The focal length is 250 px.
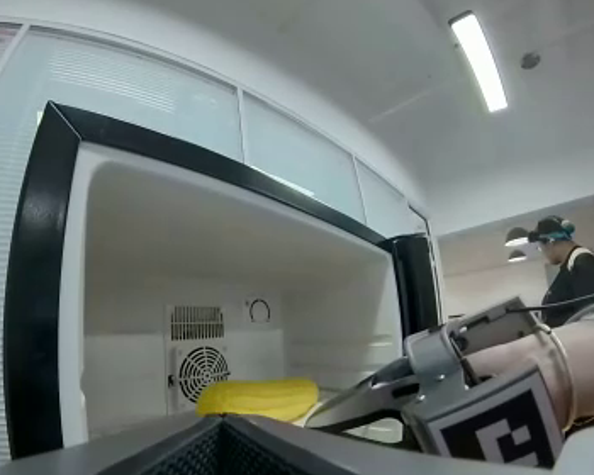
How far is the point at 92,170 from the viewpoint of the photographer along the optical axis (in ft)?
0.294

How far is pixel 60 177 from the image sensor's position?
0.076 meters

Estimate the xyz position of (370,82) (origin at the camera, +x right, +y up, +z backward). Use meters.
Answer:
(0.711, 1.399, -2.296)

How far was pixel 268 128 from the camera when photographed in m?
1.398

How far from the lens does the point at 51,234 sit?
0.068 meters

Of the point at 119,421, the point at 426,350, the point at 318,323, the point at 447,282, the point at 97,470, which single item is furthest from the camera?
the point at 447,282

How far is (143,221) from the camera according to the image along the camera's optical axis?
0.145m

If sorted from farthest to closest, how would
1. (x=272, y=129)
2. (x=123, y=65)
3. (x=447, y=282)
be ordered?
(x=447, y=282), (x=272, y=129), (x=123, y=65)

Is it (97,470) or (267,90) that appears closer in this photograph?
(97,470)

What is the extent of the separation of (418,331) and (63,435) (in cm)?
36.5

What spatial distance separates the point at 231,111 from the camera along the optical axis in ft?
4.025

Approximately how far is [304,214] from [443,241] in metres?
3.902

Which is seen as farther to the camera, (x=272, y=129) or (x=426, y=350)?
(x=272, y=129)

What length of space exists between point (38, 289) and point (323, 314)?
1.199 ft

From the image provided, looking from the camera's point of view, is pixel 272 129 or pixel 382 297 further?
pixel 272 129

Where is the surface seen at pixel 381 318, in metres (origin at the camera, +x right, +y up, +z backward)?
(0.114, -0.101, -0.332)

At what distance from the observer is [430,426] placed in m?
0.119

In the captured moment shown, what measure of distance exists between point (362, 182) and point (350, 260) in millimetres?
1875

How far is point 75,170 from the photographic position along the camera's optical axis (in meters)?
0.083

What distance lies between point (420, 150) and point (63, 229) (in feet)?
11.484

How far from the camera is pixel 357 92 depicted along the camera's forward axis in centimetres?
244.6

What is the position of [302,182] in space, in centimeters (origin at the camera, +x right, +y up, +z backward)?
(3.7, 30.3, -145.7)

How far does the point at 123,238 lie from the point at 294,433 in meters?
0.166
